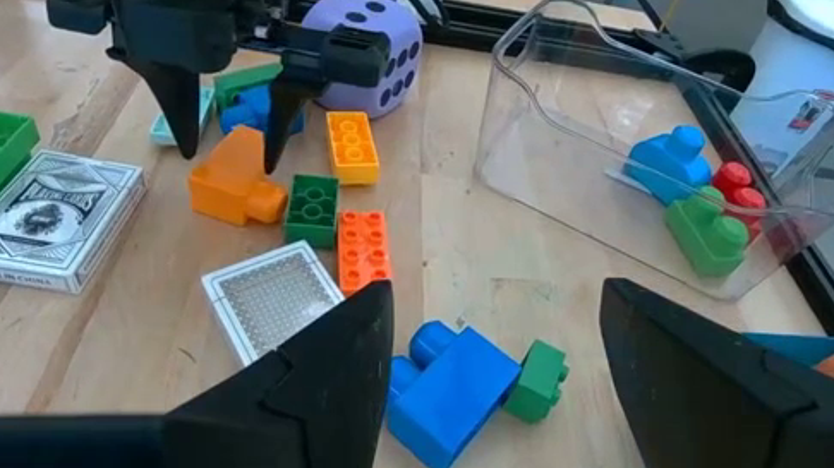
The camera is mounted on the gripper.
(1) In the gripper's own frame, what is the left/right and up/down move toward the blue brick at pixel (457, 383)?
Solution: left 0.3 centimeters, then down 13.0 centimeters
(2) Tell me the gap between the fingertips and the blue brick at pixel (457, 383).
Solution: 18.9 centimeters
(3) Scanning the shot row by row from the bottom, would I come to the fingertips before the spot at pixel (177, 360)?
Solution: no
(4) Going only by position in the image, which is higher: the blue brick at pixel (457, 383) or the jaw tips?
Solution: the jaw tips
